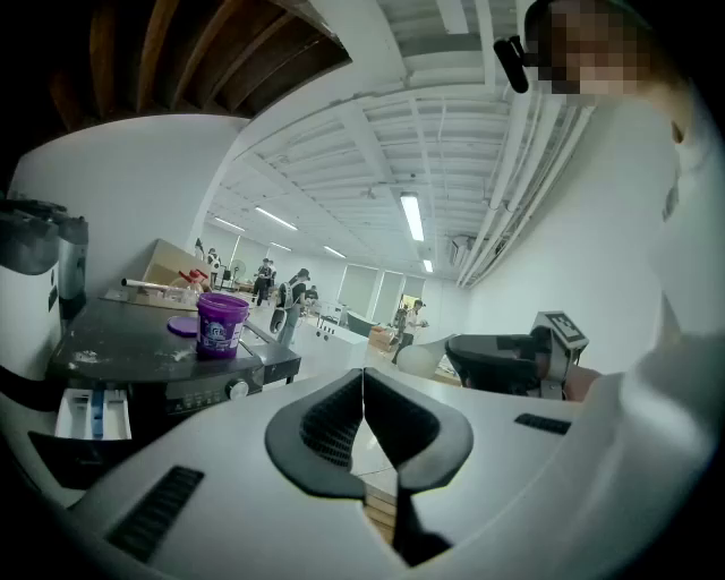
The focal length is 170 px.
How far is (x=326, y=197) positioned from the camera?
2.795 m

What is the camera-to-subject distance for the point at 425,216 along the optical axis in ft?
8.121

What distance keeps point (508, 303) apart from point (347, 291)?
14.288ft

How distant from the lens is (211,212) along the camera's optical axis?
3.947m

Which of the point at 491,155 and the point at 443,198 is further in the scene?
the point at 443,198

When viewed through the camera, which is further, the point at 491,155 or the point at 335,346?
the point at 335,346

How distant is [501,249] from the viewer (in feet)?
7.137

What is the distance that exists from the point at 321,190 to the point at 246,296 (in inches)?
171.84

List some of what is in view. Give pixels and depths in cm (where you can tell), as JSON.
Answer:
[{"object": "tub", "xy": [221, 323], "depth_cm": 40.2}, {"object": "drawer", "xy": [93, 414]}]

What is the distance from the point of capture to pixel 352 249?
522.9 centimetres

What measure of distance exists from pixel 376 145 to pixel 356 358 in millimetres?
3239

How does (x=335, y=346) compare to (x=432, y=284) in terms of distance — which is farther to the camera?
(x=432, y=284)

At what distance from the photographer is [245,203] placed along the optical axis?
136.07 inches

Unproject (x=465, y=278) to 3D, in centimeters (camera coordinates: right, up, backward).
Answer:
(257.2, 17.7, -385.5)

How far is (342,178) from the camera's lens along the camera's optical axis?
2155 millimetres

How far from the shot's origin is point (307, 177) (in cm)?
226.6

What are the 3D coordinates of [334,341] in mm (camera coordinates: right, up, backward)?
(-478, -1029, -3013)

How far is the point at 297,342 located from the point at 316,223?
9.345 feet
